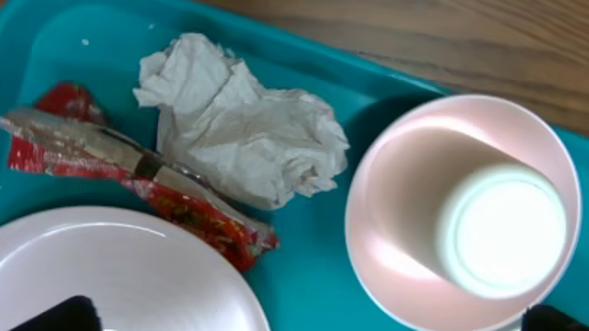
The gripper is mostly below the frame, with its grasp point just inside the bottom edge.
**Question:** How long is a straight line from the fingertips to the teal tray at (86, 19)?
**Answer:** 0.213 meters

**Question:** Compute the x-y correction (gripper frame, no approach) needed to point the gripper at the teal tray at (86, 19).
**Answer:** 0.116 meters to the left, 0.030 meters up

